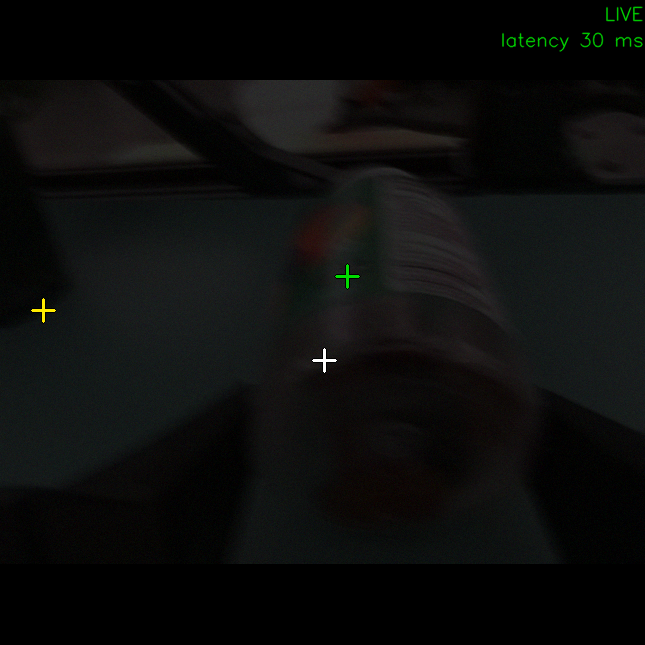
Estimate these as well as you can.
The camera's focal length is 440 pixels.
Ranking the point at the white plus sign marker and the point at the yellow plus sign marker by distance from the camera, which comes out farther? the point at the yellow plus sign marker
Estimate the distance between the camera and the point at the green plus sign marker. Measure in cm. 8.7 centimeters
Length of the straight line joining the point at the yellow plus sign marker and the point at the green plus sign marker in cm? 18.4 centimeters
